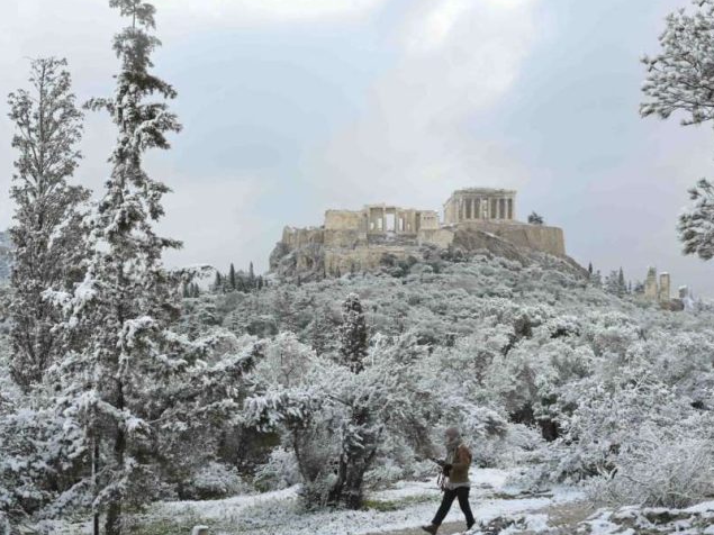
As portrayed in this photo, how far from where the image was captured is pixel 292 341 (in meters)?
41.2

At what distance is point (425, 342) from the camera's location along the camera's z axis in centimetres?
6708

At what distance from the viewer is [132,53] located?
14289 millimetres

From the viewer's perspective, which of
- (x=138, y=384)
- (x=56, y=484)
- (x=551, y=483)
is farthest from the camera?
(x=551, y=483)

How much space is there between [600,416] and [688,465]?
26.9 feet

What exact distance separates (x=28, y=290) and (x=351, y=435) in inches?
455

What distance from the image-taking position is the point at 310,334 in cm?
6108

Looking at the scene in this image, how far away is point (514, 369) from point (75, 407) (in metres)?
34.8

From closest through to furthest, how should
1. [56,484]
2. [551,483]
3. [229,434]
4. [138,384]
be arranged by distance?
[138,384] < [56,484] < [551,483] < [229,434]

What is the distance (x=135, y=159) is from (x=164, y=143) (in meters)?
0.65

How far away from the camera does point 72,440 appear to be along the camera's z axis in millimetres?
13097

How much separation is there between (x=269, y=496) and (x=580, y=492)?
10.8 metres

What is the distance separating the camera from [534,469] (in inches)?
915

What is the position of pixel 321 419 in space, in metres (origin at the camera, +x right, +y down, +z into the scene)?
(-1.14, 4.82, 22.50)

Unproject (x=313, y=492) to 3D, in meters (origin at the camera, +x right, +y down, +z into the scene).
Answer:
(-1.39, 7.16, 22.47)

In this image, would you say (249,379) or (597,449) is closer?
(249,379)

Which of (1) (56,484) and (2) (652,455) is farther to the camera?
(1) (56,484)

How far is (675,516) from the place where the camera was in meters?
10.3

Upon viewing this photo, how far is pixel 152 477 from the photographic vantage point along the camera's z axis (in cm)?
1299

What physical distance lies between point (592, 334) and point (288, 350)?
3061cm

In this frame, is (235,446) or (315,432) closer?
(315,432)

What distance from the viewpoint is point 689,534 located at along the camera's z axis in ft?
30.9

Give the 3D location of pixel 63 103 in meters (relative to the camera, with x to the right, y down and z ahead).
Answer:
(-10.64, -5.90, 26.40)
